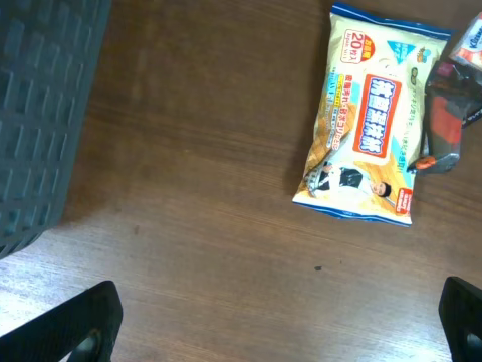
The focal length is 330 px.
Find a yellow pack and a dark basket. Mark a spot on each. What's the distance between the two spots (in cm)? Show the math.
Yellow pack: pixel (356, 185), depth ≈ 34.9 cm
Dark basket: pixel (31, 39), depth ≈ 25.0 cm
Difference across the image ≈ 29.7 cm
Depth difference = 34.9 - 25.0 = 9.9 cm
Total distance = sqrt(difference across the image^2 + depth difference^2) = sqrt(29.7^2 + 9.9^2) = 31.3 cm
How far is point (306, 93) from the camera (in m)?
0.38
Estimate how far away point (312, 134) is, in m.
0.38
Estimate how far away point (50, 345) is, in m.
0.07
